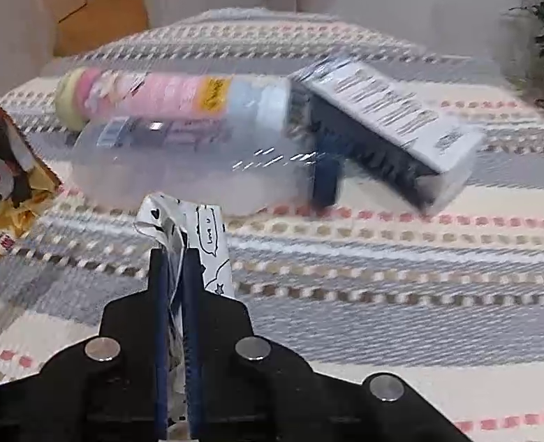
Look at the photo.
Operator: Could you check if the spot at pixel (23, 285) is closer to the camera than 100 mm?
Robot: no
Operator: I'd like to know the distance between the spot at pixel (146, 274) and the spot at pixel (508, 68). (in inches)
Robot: around 81.1 in
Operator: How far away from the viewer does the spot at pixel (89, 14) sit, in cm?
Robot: around 265.3 cm
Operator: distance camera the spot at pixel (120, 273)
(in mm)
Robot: around 230 mm
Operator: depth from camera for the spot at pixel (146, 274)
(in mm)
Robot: around 230 mm
